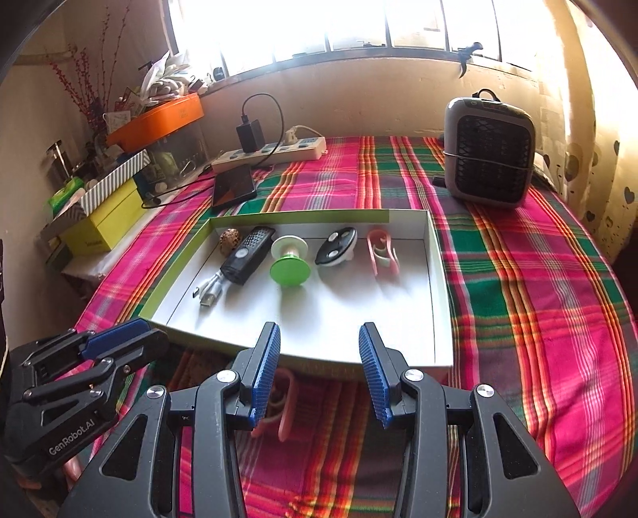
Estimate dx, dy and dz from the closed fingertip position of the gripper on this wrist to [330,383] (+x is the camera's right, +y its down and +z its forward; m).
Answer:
(0.008, 0.041, 0.021)

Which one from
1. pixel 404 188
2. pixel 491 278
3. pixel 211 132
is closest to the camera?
pixel 491 278

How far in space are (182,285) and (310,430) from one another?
189 millimetres

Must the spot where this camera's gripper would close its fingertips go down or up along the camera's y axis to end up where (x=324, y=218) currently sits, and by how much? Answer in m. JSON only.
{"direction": "up", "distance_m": 0.085}

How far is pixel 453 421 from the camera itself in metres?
0.063

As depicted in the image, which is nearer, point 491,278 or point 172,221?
point 491,278

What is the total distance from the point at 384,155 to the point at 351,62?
262mm

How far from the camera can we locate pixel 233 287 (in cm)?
22.8

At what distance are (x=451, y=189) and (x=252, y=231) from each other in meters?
0.244

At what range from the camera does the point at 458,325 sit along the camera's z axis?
0.157 metres

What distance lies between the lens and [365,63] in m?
0.400

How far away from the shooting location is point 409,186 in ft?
1.005

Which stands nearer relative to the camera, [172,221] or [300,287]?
[300,287]

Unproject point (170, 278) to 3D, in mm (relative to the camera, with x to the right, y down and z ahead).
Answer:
(-146, 10, 213)

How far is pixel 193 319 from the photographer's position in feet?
0.681

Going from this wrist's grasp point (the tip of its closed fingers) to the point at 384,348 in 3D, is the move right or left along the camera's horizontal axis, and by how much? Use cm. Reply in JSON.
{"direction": "right", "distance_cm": 2.7}

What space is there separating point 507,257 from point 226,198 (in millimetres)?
387

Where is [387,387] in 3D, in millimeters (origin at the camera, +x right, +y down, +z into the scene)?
(24, 40, 73)

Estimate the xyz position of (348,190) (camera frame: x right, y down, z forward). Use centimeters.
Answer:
(4.3, -10.6, 32.3)

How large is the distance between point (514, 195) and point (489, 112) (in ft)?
0.340

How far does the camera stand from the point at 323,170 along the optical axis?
38.8cm

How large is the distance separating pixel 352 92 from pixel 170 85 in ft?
1.401

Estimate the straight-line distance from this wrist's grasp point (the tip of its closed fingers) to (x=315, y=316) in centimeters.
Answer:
6.1

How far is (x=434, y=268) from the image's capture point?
0.583ft

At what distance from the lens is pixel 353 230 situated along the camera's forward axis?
21.6cm

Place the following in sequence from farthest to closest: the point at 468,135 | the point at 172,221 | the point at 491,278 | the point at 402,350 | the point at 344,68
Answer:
the point at 344,68 → the point at 172,221 → the point at 468,135 → the point at 491,278 → the point at 402,350

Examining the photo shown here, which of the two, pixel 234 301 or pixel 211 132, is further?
pixel 211 132
